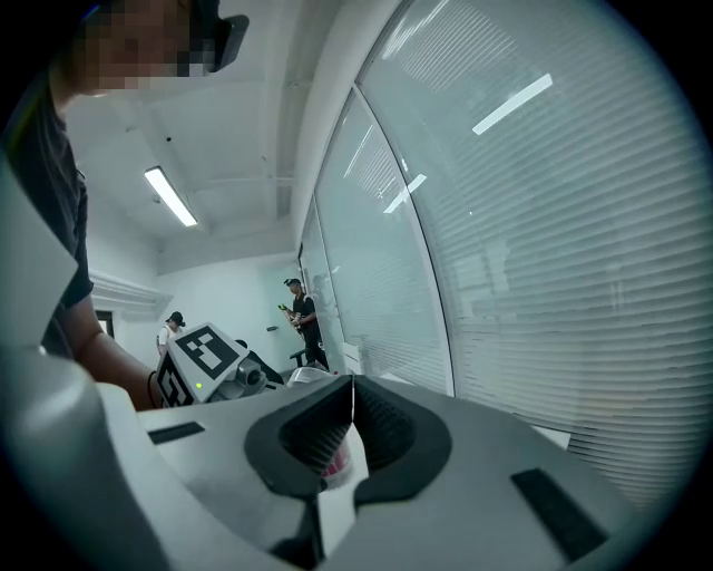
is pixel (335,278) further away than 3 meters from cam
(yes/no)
No.
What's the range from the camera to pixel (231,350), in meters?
0.156 meters.
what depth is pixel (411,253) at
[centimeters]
58.4 centimeters.
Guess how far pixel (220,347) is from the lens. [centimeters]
14.6 centimeters.
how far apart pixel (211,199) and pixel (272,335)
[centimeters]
266.0 centimeters.
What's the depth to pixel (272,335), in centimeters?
283.9 centimeters.
